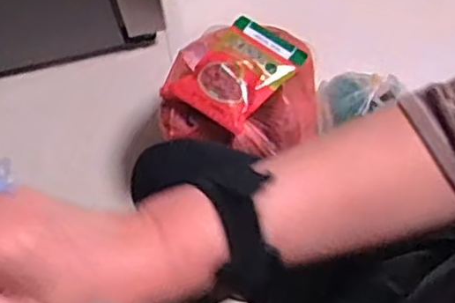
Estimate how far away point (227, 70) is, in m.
0.962
